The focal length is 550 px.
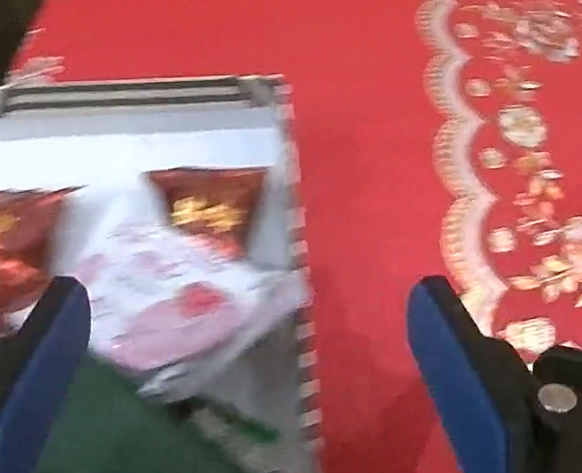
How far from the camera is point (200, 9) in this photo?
0.286 meters

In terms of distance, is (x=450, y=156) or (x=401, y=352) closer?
(x=401, y=352)

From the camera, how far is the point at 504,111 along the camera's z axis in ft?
0.903

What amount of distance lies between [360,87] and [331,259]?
0.095 m

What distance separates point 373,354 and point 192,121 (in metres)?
0.129

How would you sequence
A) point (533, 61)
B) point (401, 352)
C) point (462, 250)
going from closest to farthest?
1. point (401, 352)
2. point (462, 250)
3. point (533, 61)

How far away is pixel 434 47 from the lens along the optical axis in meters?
0.289

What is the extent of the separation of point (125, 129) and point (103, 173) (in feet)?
0.075

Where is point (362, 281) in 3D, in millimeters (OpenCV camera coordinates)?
(30, 19, 233)

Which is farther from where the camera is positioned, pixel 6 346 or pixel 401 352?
pixel 401 352

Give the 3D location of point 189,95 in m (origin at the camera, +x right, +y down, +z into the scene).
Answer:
(-0.044, -0.060, 0.228)

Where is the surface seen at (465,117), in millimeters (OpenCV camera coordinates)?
(91, -59, 271)

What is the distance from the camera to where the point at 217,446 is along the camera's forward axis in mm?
151

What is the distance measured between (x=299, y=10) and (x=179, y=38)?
7.0 centimetres

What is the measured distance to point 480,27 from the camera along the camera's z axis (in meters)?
0.299

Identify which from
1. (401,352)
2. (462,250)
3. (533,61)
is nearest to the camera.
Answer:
(401,352)

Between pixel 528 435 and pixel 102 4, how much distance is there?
0.300 meters

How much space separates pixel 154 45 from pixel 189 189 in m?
0.109

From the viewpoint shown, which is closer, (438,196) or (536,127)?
(438,196)

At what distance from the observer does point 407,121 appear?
267mm

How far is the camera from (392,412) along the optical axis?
8.33 inches

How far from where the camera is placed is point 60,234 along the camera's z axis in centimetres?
22.4

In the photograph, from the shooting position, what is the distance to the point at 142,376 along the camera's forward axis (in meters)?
0.152
